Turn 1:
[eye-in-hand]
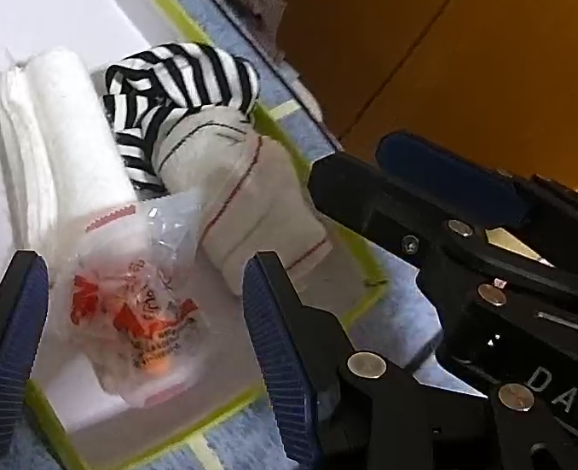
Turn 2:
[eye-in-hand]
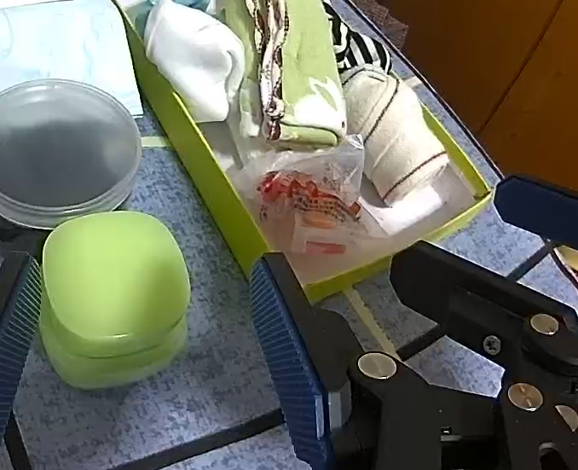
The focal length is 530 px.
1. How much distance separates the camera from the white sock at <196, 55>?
Maybe 9.5 inches.
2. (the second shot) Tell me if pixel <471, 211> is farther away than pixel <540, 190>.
yep
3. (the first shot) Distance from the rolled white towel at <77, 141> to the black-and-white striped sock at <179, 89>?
approx 2.2 inches
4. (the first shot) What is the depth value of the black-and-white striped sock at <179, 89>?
The depth is 8.9 inches.
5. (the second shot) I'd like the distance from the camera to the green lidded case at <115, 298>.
The depth is 6.3 inches.
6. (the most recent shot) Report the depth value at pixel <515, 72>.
About 38.8 inches from the camera.
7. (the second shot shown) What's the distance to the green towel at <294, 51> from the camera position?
The depth is 10.1 inches.
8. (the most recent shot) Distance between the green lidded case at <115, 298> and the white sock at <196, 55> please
They're about 5.3 inches apart.
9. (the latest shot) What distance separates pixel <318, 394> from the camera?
I'd say 3.3 inches.
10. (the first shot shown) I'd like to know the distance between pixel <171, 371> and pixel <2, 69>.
Close to 6.6 inches.
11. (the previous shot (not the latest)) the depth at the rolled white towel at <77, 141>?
Estimated at 7.6 inches.
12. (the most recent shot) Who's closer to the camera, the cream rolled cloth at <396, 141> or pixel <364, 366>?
Pixel <364, 366> is in front.
